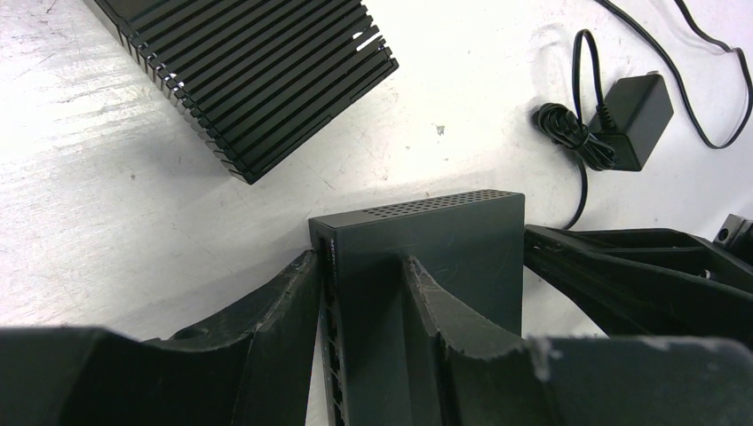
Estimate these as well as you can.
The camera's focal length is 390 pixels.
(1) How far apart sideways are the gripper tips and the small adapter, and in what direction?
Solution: 155 mm to the right.
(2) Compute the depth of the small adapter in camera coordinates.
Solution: 215 mm.
